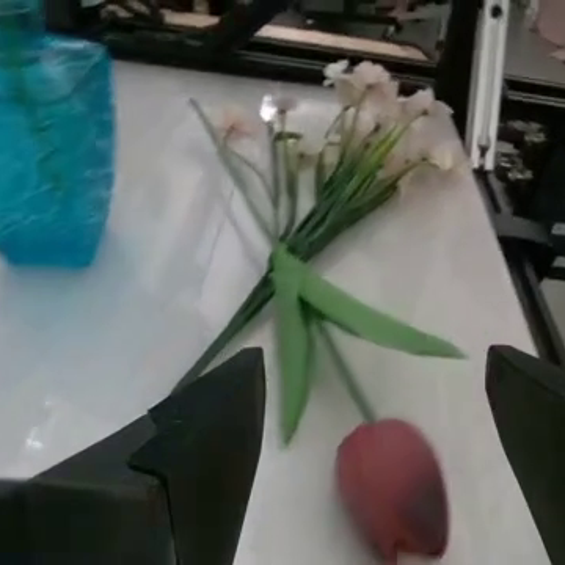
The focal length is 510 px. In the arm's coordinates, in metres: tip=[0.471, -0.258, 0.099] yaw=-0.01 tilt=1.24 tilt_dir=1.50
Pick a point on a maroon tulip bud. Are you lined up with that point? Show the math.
Maroon tulip bud: at (393, 487)
Spot straight below the gripper: (307, 561)
Error right in the picture ≈ 0.022 m
Error up in the picture ≈ 0.010 m
Picture right, in the arm's axes = (cos(yaw), sin(yaw)) = (cos(-0.01), sin(-0.01)) = (1.000, -0.010)
Picture up, in the arm's axes = (-sin(yaw), cos(yaw)) = (0.010, 1.000)
Move = error right × picture right + error up × picture up = 0.022 × (1.000, -0.010) + 0.010 × (0.010, 1.000) = (0.022, 0.010) m
Target = tip + move = (0.471, -0.258) + (0.022, 0.010) = (0.493, -0.248) m
Length of the move = √(0.022² + 0.010²) = 0.024 m
Lined up (within 0.02 m)? 0.024 ≥ 0.02, so no
